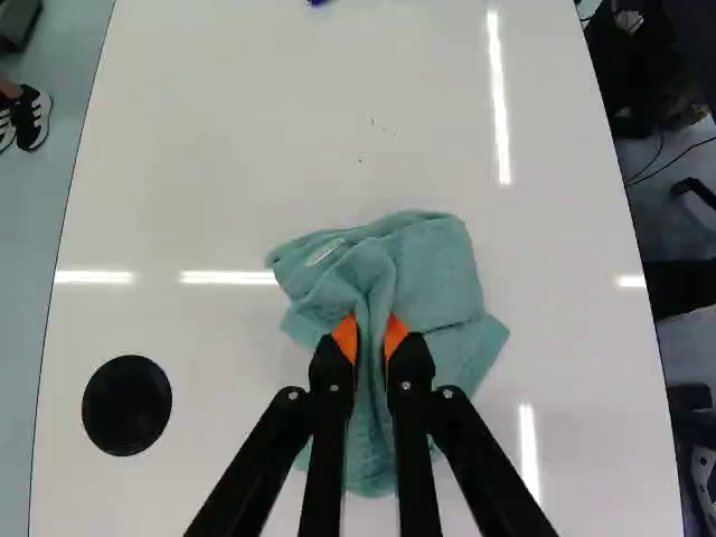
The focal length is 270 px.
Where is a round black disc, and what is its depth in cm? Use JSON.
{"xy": [128, 392], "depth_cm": 24.9}
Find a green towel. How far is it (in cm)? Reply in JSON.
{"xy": [406, 263], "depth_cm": 20.5}
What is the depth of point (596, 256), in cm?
26.6
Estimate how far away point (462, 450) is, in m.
0.10
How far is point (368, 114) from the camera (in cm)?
29.7
